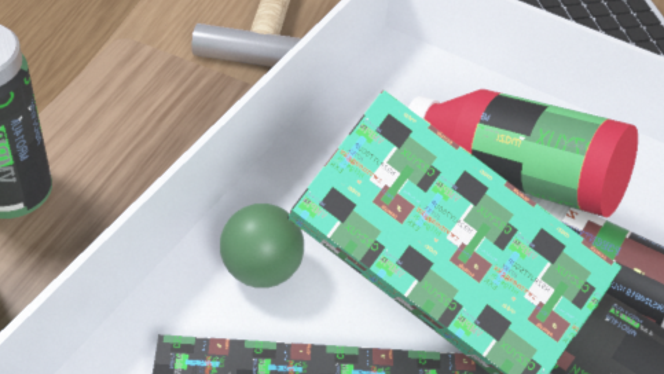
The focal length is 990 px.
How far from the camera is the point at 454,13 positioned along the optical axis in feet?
2.681

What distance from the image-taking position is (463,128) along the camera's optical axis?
657mm

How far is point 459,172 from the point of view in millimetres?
556

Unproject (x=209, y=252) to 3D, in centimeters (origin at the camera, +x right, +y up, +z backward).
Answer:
(-8.6, -4.6, -68.6)

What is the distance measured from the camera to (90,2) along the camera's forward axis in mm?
1969

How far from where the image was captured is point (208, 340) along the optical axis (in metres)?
0.620

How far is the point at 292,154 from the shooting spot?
2.475 ft

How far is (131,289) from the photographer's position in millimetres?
656

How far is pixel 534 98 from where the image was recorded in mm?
815

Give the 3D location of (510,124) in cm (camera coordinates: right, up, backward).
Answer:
(11.5, 4.0, -64.3)

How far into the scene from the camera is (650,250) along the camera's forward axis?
640 mm
